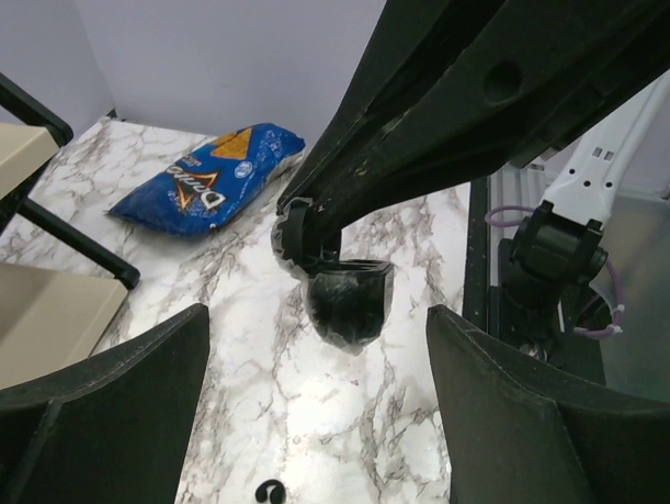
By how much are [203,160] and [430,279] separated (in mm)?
400

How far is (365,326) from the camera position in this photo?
12.6 centimetres

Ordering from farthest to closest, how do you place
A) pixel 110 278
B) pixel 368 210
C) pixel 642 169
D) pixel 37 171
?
pixel 642 169 → pixel 110 278 → pixel 37 171 → pixel 368 210

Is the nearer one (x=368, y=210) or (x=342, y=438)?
(x=368, y=210)

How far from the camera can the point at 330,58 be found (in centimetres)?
69.7

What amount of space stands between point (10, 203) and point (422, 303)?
491 millimetres

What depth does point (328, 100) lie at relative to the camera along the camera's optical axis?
2.456 feet

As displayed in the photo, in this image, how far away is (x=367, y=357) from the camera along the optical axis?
1.592ft

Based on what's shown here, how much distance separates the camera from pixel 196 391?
0.453 feet

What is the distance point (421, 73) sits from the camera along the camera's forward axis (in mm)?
116

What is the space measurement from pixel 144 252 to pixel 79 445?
56.2 centimetres

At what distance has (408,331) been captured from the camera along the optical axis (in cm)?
51.2

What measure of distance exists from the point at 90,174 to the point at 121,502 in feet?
2.445

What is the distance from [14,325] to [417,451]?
1.488 ft

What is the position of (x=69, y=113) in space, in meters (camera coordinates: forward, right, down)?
(0.774, -0.479, -0.249)

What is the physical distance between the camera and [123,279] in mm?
530

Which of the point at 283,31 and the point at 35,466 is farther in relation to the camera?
the point at 283,31

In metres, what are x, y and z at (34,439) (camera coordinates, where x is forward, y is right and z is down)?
(0.063, -0.045, 0.028)

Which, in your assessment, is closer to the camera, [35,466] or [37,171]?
[35,466]

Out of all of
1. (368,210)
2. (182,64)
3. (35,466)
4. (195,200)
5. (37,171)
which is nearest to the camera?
(35,466)

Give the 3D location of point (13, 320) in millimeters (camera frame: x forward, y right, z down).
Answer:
(475, -360, 76)

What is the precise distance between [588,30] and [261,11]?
697mm

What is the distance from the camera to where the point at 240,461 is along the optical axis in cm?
40.3
